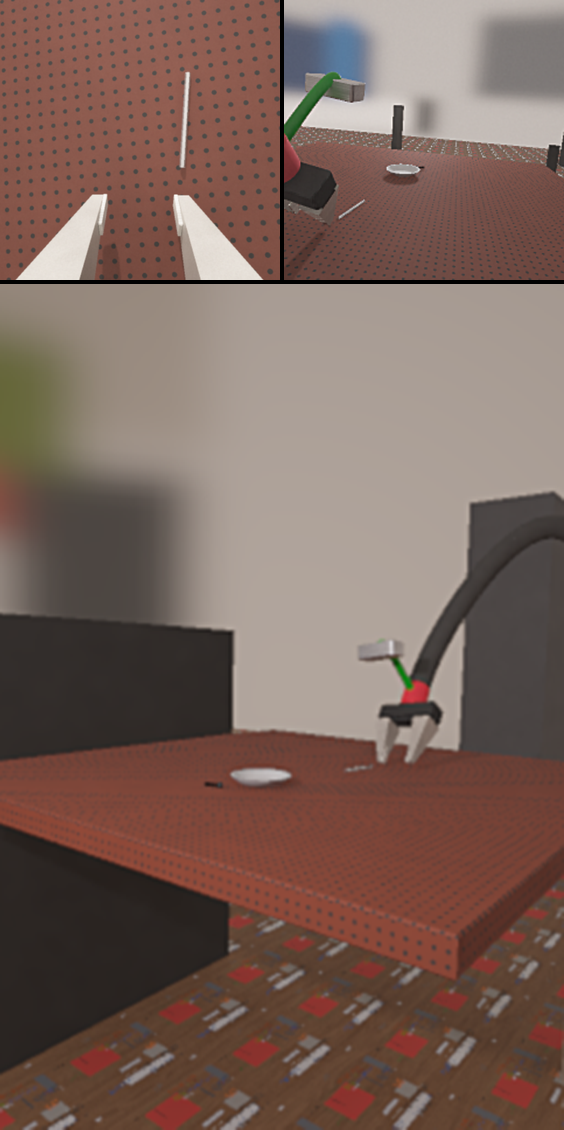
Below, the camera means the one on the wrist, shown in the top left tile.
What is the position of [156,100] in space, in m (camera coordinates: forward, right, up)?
(0.173, 0.012, 0.028)

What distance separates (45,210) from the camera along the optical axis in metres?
0.174

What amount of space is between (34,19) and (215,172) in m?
0.180

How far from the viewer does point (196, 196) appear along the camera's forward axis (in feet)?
0.530

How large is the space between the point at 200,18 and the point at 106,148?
11.4 cm

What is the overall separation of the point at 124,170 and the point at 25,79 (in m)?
0.104

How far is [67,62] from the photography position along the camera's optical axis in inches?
7.32

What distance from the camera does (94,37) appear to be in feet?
0.609

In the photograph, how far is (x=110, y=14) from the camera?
0.186 metres

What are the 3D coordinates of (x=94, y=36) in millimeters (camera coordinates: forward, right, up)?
(186, -35, 78)

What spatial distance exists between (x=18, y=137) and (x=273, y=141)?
0.590ft

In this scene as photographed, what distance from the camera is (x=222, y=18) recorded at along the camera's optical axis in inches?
6.86

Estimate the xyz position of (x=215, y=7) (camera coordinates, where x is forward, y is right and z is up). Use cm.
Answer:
(17.6, 5.4, 9.4)

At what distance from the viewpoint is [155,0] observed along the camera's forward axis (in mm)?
183

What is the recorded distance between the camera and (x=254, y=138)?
0.530 feet

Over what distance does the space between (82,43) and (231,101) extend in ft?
0.384

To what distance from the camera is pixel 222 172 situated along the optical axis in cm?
16.1
